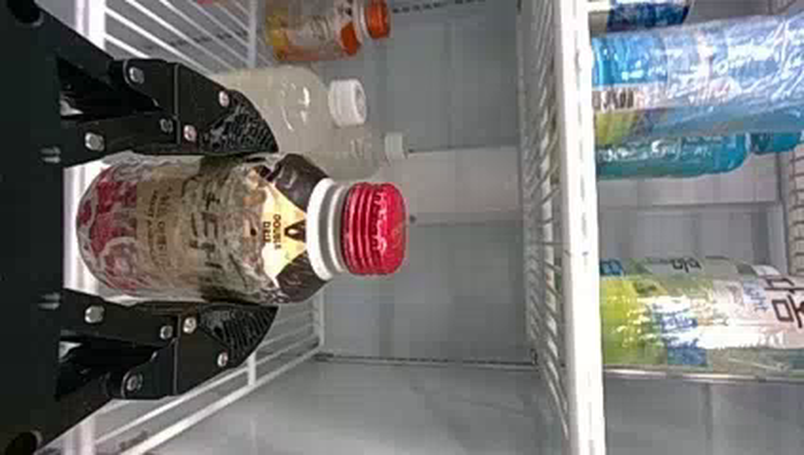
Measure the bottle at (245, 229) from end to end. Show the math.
Actual span: about 14.0 cm
Edges: (76, 229), (404, 229)
Span in pixels = 404 - 76 = 328 px
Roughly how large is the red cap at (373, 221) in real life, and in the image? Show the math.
Actual span: about 3.6 cm
Edges: (373, 184), (373, 273)
Span in pixels = 273 - 184 = 89 px
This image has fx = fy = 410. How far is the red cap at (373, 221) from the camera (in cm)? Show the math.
Distance = focal length * actual span / span in pixels = 410 * 3.6 / 89 = 16.6 cm
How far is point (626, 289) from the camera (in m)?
0.24
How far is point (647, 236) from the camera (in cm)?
50.4
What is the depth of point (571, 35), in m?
0.19
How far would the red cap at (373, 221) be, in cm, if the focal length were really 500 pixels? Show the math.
Distance = focal length * actual span / span in pixels = 500 * 3.6 / 89 = 20.2 cm
